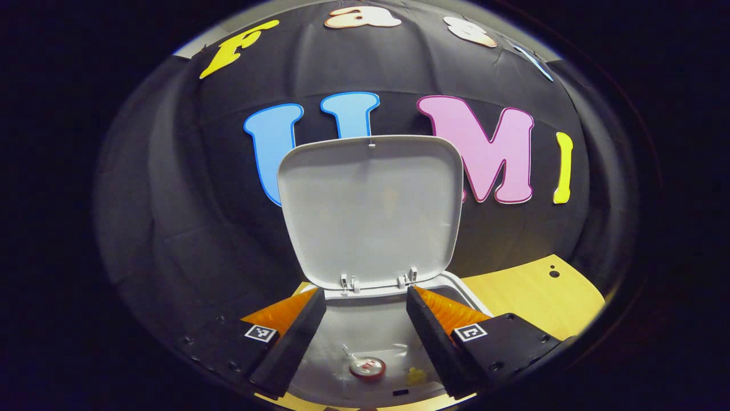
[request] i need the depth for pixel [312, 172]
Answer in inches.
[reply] 6.5 inches
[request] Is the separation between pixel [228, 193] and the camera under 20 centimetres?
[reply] No
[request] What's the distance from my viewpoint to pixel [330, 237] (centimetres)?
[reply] 19.4 centimetres
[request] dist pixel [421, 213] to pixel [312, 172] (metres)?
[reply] 0.123 metres
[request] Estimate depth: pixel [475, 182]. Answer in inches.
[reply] 15.4 inches
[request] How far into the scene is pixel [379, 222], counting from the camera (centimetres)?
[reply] 19.2 centimetres
